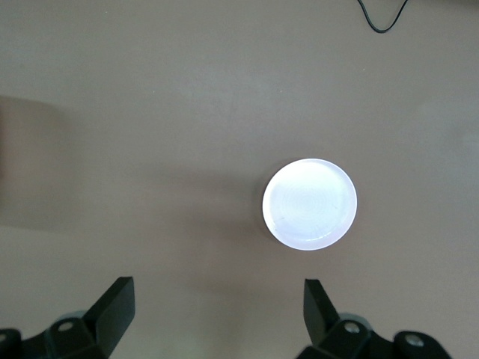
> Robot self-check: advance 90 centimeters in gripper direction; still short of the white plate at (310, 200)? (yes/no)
no
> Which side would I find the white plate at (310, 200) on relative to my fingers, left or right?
right
